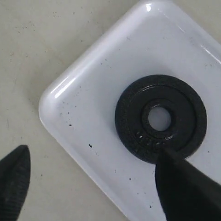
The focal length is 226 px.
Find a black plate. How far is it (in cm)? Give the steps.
Location: (160, 119)
Edges: (116, 126), (204, 109)
Span in the image = √((204 − 116)² + (126 − 109)²) = 90 px
True span ≈ 9.1 cm
Depth = focal length × true span / span in the image = 226 × 9.1 / 90 = 22.9 cm
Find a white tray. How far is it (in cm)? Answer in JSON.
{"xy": [89, 106], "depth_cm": 24.8}
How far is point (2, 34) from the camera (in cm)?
26.4
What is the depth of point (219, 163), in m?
0.24
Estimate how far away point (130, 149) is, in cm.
22.7
